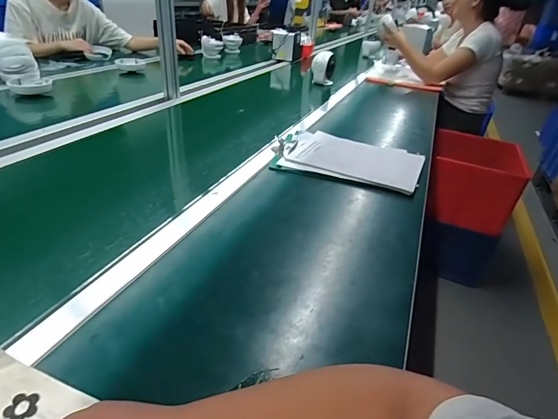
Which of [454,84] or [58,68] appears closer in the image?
[58,68]

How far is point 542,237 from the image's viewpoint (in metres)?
1.991

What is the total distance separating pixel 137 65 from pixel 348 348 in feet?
4.755

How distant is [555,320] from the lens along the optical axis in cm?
140.9

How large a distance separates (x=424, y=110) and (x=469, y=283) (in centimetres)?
76.8

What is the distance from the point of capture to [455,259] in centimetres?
148.4

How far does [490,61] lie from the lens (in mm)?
1592

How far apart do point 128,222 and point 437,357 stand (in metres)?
1.271

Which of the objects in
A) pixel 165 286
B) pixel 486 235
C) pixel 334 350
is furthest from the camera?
pixel 486 235

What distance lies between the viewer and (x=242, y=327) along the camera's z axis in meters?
0.423

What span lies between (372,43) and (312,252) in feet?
7.382

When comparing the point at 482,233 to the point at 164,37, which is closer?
the point at 164,37

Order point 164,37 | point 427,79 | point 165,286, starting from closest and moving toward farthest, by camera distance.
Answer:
1. point 165,286
2. point 164,37
3. point 427,79

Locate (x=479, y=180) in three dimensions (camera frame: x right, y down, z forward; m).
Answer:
(0.765, -0.111, 1.337)

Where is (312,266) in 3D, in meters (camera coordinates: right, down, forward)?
(0.050, 0.086, 0.528)

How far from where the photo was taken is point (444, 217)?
148.5cm

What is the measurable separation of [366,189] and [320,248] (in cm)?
20.7

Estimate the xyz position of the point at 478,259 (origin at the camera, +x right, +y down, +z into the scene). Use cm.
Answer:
(82.0, 20.4, 144.0)

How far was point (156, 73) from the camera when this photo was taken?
1.455m

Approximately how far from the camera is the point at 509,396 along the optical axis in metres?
1.202

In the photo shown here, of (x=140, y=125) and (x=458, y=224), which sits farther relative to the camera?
(x=458, y=224)

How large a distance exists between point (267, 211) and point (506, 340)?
121.8cm

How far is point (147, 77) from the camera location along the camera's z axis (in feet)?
4.736
